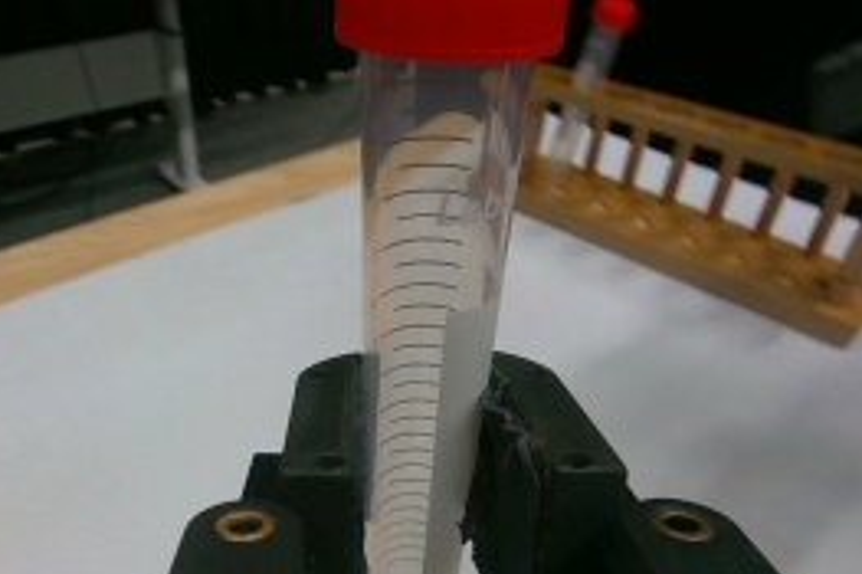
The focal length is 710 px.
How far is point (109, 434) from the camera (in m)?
0.310
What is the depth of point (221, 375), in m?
0.342
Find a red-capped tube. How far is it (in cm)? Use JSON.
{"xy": [414, 27], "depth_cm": 6.4}
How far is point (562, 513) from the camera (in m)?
0.074
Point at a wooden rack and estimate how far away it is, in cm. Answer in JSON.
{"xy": [814, 290], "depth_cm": 38.8}
